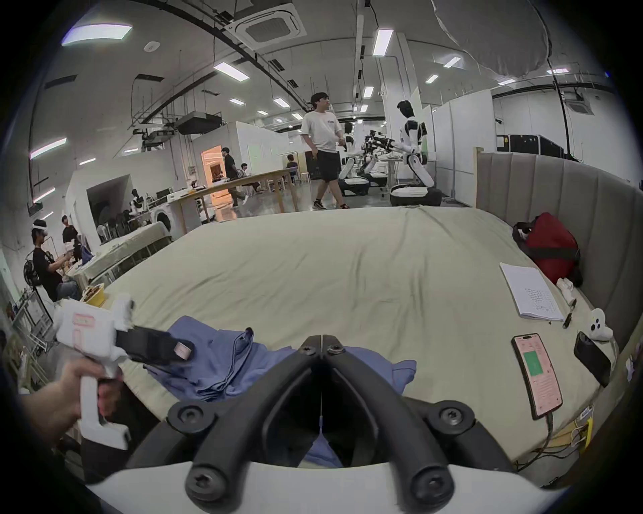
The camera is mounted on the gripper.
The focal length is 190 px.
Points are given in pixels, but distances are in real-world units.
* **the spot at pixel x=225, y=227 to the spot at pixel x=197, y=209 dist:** 217.0 centimeters
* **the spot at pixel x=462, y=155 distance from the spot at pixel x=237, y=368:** 347.4 centimeters
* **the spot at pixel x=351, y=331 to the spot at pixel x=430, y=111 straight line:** 446.7 centimeters
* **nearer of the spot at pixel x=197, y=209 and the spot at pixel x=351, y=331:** the spot at pixel x=351, y=331
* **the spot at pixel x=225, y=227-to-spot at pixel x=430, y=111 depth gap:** 156.2 centimeters
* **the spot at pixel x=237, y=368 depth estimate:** 23.9 centimeters
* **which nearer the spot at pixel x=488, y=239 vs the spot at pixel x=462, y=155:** the spot at pixel x=488, y=239
